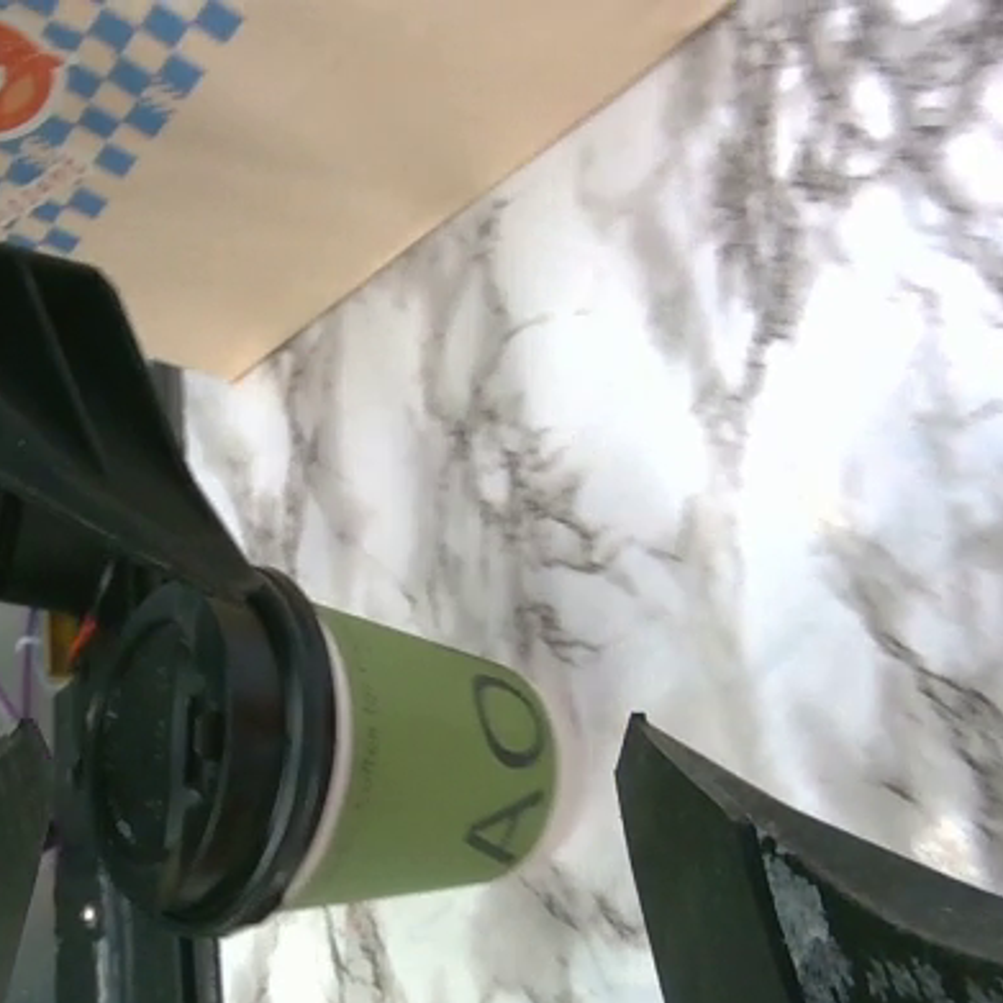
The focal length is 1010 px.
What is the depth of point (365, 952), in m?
0.35
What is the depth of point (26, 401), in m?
0.19
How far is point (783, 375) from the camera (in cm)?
26.0
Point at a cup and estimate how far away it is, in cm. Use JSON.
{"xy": [296, 755], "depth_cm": 21.0}
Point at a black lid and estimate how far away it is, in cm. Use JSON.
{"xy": [209, 716], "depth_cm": 21.6}
